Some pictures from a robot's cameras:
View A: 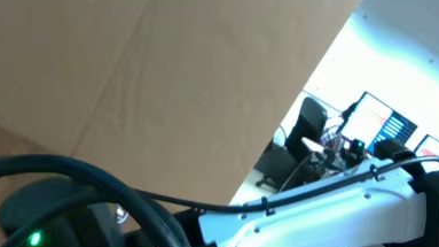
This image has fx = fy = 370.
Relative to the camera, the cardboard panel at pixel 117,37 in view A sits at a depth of 31.6in.
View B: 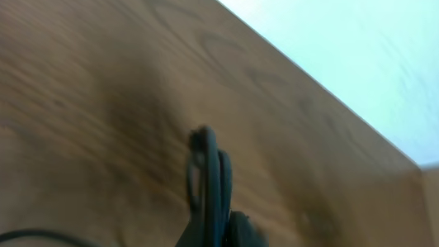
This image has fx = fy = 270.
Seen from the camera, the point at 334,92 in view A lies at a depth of 150.1in.
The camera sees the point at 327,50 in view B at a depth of 21.0in.
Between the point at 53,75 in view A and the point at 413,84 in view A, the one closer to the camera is the point at 53,75 in view A.
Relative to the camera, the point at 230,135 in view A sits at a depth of 34.9in.
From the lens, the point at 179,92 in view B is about 14.1in away.
